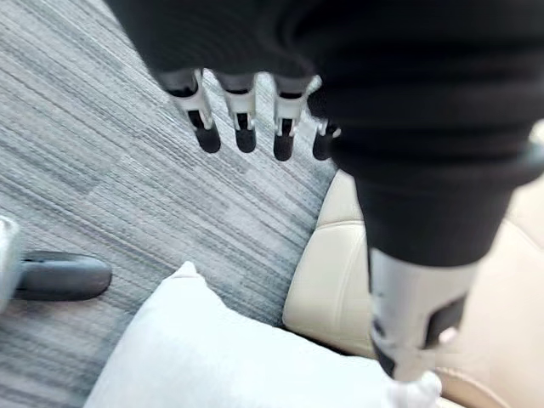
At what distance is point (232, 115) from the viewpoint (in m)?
0.175

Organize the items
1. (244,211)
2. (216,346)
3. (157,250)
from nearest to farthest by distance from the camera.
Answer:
(216,346) → (157,250) → (244,211)

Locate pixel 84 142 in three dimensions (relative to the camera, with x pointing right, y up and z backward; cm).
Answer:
(-31.7, 11.3, -42.0)

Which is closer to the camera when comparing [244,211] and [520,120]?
[520,120]

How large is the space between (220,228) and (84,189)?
0.756 ft

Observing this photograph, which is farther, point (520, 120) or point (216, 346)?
point (216, 346)

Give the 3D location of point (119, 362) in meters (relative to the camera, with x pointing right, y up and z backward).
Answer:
(-0.205, -0.194, -0.330)

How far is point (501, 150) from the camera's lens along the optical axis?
40mm

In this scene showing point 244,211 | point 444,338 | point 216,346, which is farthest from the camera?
point 244,211

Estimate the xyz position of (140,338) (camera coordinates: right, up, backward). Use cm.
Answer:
(-18.1, -16.6, -33.6)

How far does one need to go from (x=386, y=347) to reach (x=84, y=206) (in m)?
0.474

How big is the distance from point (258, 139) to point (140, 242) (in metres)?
0.333

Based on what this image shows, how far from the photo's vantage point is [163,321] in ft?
1.101

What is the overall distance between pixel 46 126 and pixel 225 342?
42.8 centimetres

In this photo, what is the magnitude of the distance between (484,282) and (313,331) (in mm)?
234

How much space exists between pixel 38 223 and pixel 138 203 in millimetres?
133

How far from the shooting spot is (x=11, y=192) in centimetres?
36.3

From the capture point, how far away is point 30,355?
343mm

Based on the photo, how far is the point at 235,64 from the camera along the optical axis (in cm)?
6.4

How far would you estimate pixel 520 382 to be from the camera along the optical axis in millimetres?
253

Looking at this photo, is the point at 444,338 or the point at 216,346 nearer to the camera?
the point at 444,338

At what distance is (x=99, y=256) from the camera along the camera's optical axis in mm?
406

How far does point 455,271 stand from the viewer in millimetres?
50
